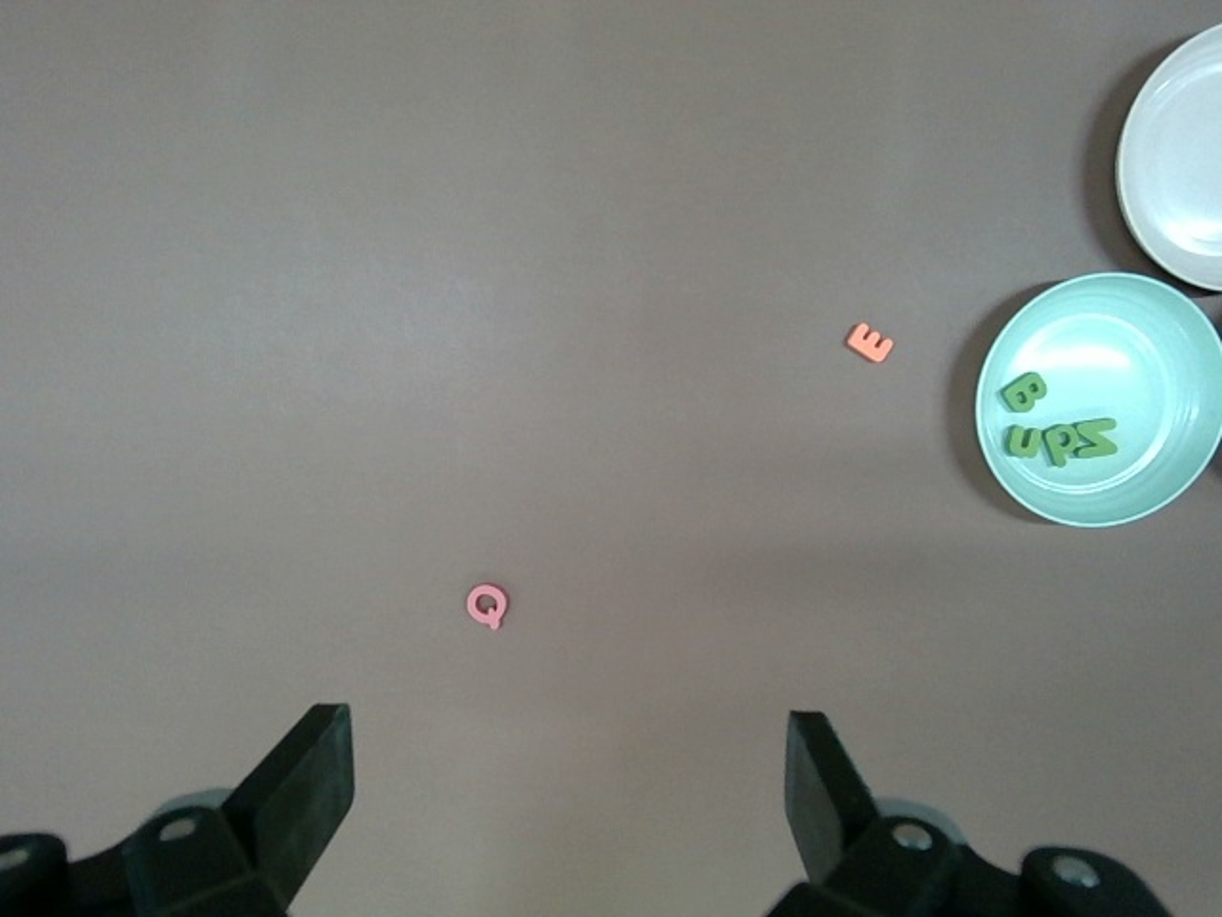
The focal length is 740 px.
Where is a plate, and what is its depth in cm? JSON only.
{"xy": [1117, 348], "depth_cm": 58.9}
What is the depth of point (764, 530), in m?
0.616
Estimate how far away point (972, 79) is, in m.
0.572
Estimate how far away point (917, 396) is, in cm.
60.2
